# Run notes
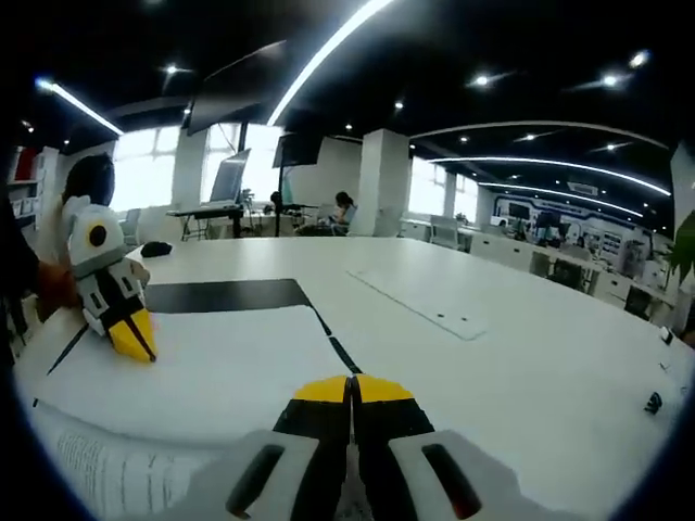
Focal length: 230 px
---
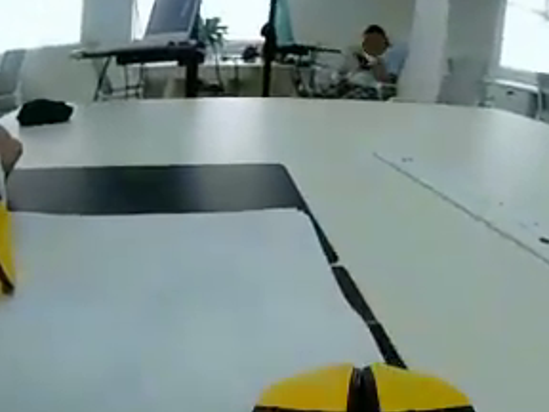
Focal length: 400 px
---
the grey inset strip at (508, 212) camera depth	0.284 m
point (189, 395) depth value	0.127 m
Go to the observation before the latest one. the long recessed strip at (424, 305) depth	0.322 m
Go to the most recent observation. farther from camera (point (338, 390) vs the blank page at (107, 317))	the blank page at (107, 317)
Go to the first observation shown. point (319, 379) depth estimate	0.159 m
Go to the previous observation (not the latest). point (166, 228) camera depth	3.270 m
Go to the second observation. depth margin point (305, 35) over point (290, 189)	4.028 m
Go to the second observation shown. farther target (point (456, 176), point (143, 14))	point (143, 14)
